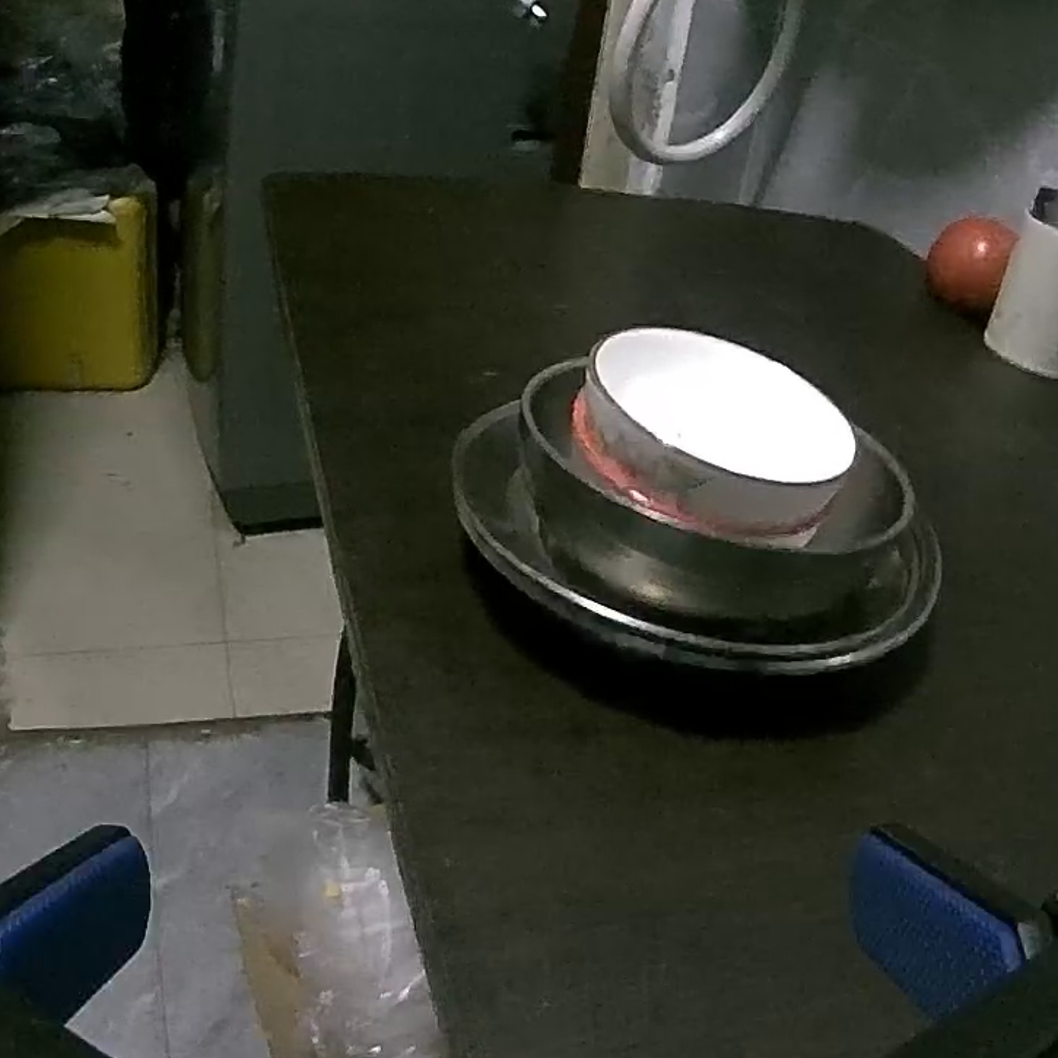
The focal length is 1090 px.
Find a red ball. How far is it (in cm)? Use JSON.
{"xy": [969, 256], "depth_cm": 63.6}
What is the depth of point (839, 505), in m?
0.365
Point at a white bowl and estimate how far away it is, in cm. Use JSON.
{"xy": [702, 428], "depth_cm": 31.6}
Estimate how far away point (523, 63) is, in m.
1.242
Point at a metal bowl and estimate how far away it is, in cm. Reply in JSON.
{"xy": [743, 585], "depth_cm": 30.7}
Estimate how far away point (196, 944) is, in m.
1.039
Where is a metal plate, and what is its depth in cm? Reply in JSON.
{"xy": [491, 493], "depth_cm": 33.8}
